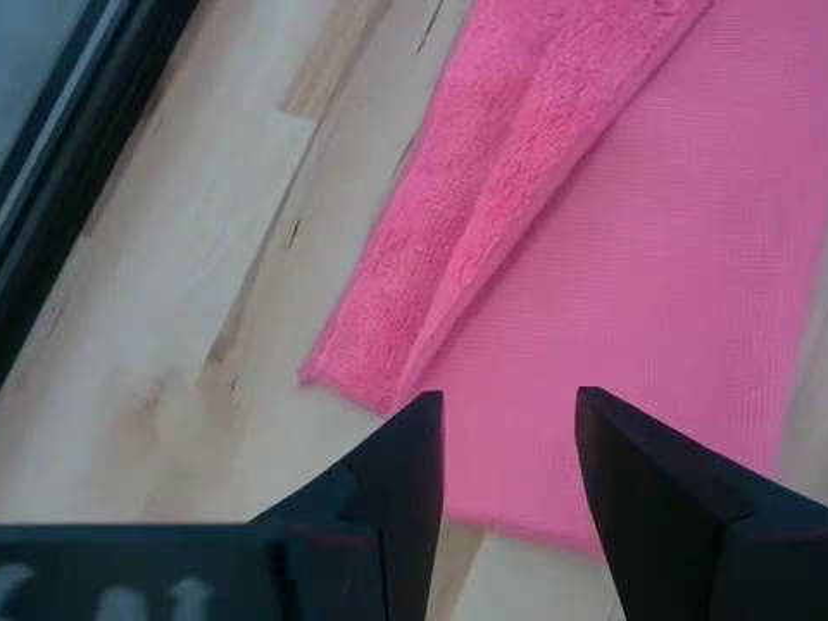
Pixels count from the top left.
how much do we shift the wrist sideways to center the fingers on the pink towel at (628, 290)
2.0in right.
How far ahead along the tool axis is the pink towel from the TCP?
3.5in.
